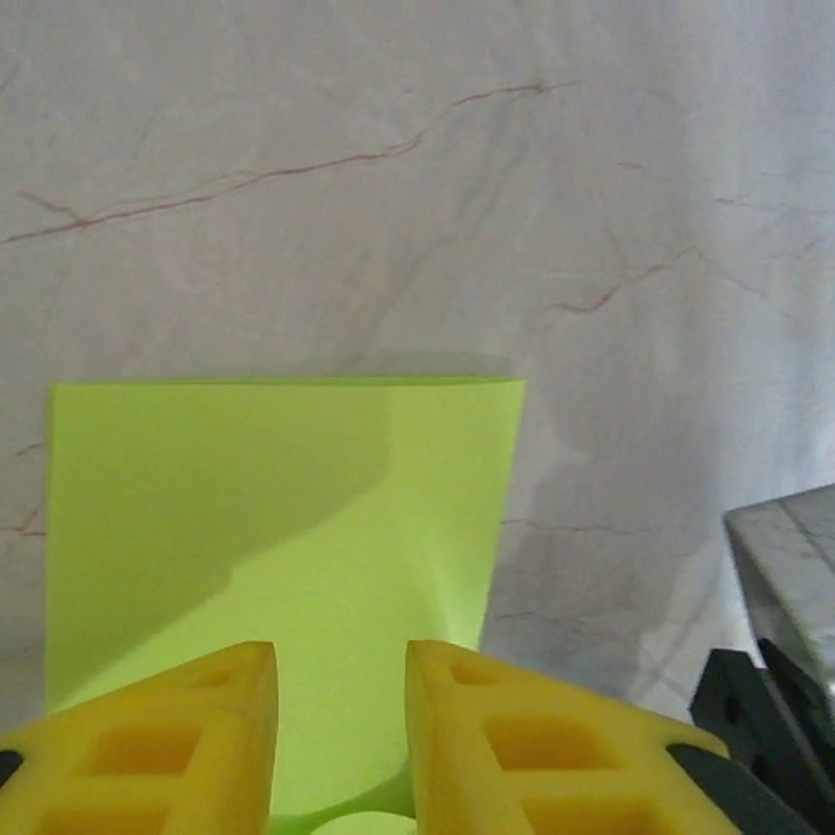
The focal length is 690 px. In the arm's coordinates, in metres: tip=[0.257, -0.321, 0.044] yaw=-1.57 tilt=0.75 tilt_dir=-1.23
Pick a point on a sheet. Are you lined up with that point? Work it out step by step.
Sheet: pixel (275, 557)
Spot straight below the gripper: (236, 610)
Error right in the image ≈ 0.008 m
Error up in the image ≈ 0.007 m
Image right, in the arm's axes = (cos(yaw), sin(yaw)) = (cos(-1.57), sin(-1.57)) = (0.001, -1.000)
Image up, in the arm's axes = (-sin(yaw), cos(yaw)) = (1.000, 0.001)
Move = error right × image right + error up × image up = 0.008 × (0.001, -1.000) + 0.007 × (1.000, 0.001) = (0.007, -0.008) m
Goal = tip + move = (0.257, -0.321) + (0.007, -0.008) = (0.264, -0.329) m
Length of the move = √(0.007² + (-0.008)²) = 0.011 m
Lined up (within 0.02 m)? 0.011 < 0.02, so yes
